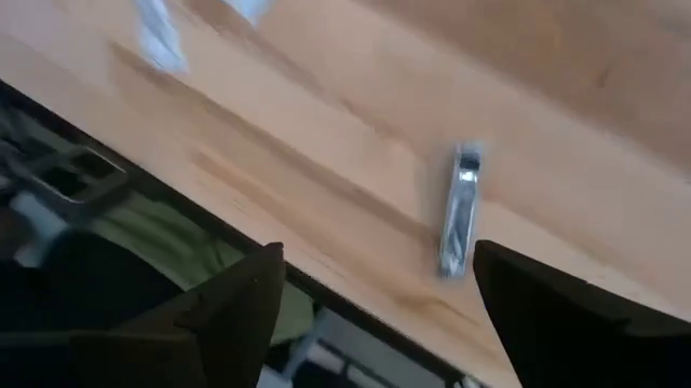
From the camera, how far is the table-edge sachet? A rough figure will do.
Approx. 0.18 m
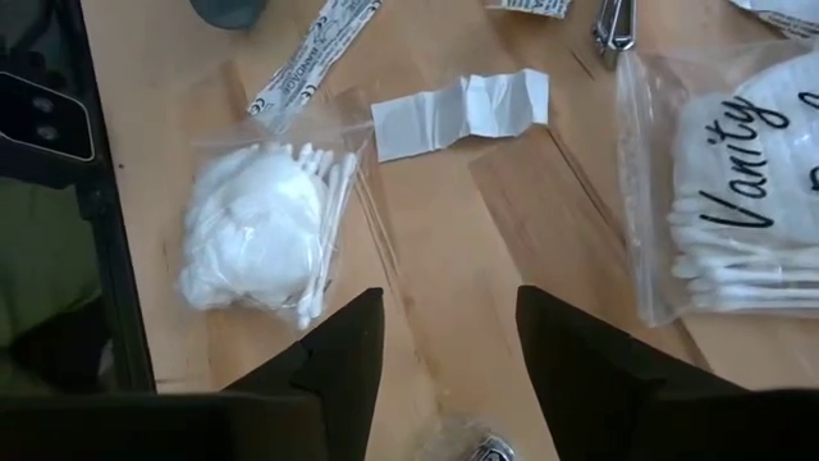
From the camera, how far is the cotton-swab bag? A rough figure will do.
Approx. 0.17 m
